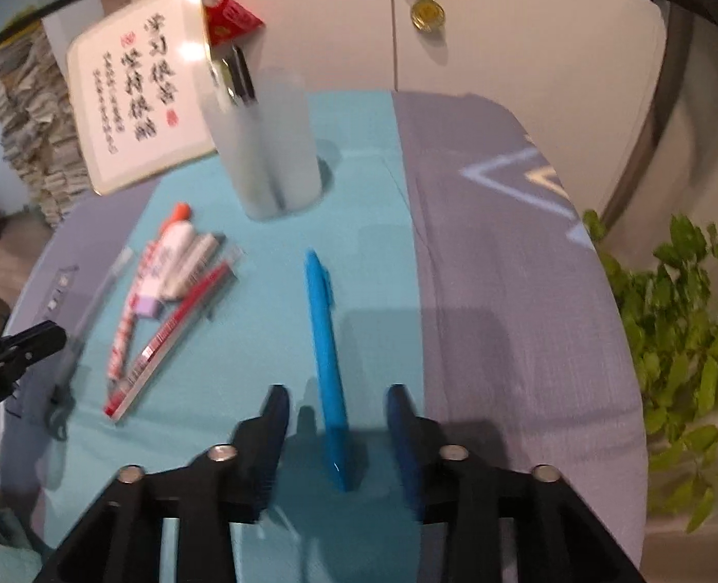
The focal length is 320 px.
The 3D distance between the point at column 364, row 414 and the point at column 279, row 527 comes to 7.1 centimeters.
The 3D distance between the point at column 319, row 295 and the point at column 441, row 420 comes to 9.5 centimeters.
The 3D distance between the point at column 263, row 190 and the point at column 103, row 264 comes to 17.4 centimeters.
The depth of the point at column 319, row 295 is 17.8 centimeters.
